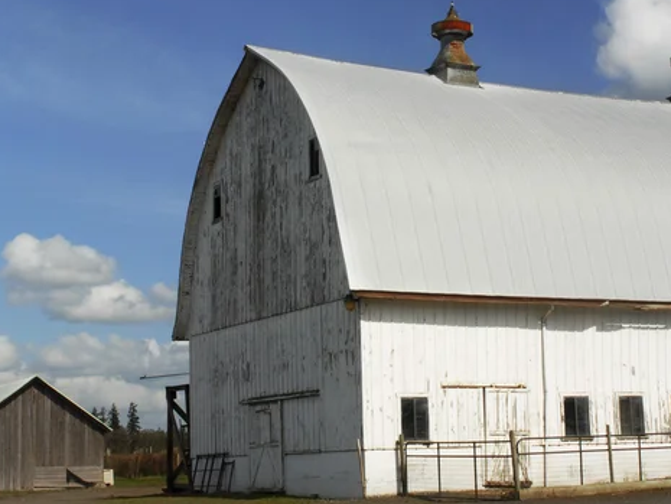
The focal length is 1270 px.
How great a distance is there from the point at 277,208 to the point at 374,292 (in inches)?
203

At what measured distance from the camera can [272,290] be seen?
109 feet

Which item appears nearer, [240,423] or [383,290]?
[383,290]

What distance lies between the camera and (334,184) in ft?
98.2

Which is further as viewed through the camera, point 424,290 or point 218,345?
point 218,345

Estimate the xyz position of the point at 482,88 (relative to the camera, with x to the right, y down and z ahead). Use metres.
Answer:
(4.48, -4.96, 38.63)

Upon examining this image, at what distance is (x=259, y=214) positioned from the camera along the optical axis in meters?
34.0

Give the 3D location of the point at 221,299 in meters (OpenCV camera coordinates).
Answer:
(-3.25, 1.36, 36.06)

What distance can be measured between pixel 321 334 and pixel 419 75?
11.0 m

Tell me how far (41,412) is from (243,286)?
21832mm

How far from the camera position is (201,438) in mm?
36560

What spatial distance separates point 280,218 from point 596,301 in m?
8.27

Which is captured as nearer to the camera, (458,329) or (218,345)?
(458,329)

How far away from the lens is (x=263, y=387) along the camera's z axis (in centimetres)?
3317

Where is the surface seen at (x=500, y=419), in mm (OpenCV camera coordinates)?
(3987, 4059, 30778)

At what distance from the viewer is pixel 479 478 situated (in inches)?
1190

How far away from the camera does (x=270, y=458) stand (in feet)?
107

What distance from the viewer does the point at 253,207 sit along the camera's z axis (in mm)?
34367

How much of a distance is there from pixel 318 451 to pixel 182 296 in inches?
385

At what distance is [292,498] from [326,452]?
1.40m

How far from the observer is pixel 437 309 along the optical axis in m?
30.2
